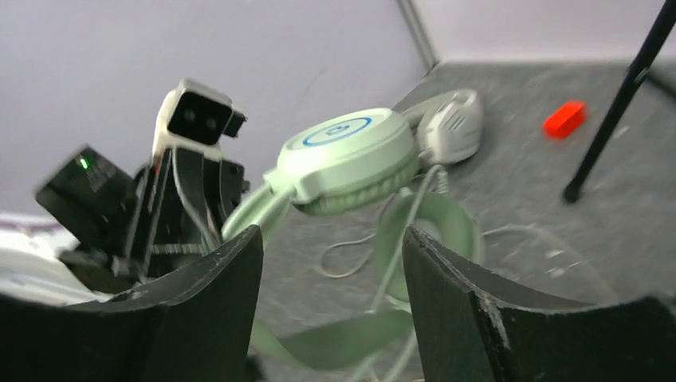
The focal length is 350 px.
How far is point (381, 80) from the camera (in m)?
0.873
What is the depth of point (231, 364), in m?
0.103
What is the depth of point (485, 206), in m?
0.469
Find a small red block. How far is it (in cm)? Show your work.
Location: (569, 117)
Opposite edges: (557, 109), (574, 129)
Apparent size = sqrt((574 - 557)^2 + (129 - 109)^2) = 26 px
Actual size ≈ 3.5 cm
Distance from the camera = focal length * actual size / apparent size = 350 * 3.5 / 26 = 47.1 cm
